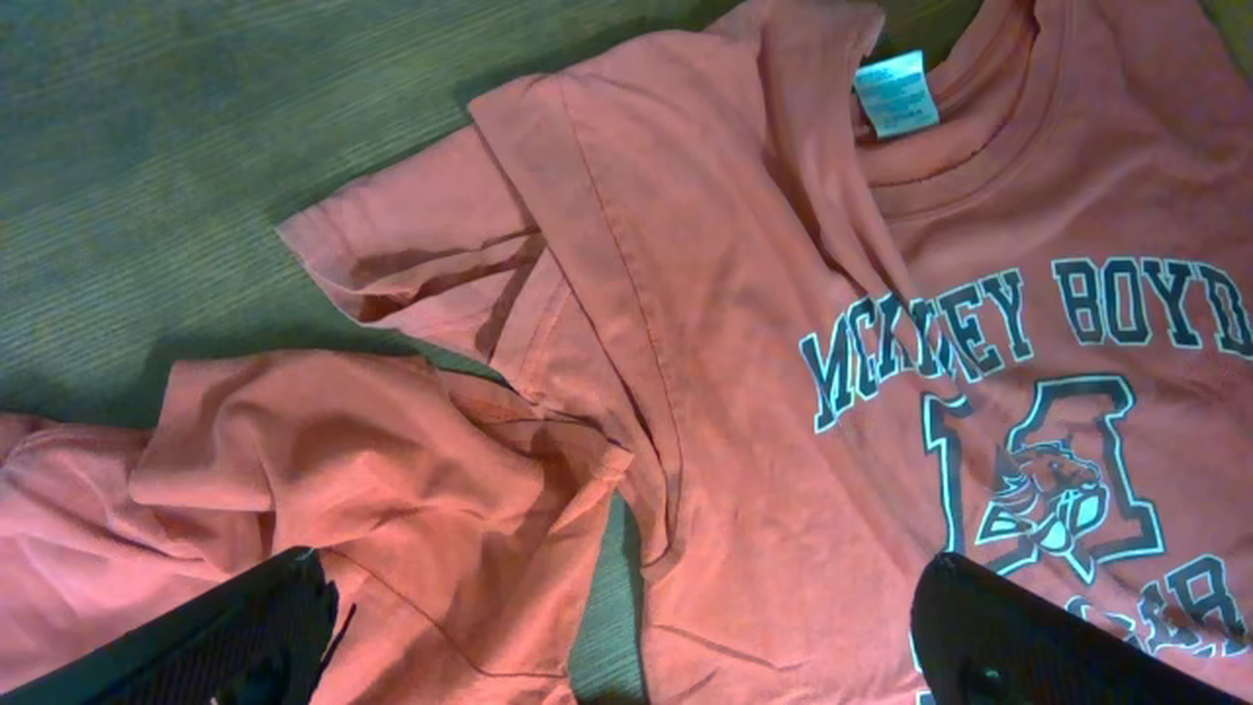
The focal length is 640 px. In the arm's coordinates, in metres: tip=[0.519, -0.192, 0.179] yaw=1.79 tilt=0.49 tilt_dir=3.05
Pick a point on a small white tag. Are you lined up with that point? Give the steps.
Small white tag: at (889, 81)
Where the gripper would land: (556, 447)
Gap right in the picture: about 0.153 m
Gap up in the picture: about 0.169 m
Picture right, in the arm's axes = (cos(yaw), sin(yaw)) = (cos(1.79), sin(1.79)) = (-0.217, 0.976)
Picture up, in the arm's axes = (-sin(yaw), cos(yaw)) = (-0.976, -0.217)
Move = gap right * picture right + gap up * picture up = 0.153 * (-0.217, 0.976) + 0.169 * (-0.976, -0.217) = (-0.198, 0.113) m
Goal = tip + move = (0.519, -0.192) + (-0.198, 0.113) = (0.321, -0.079) m
Length of the move = sqrt((-0.198)^2 + 0.113^2) = 0.228 m
Lined up (within 0.02 m)? 0.228 >= 0.02, so no
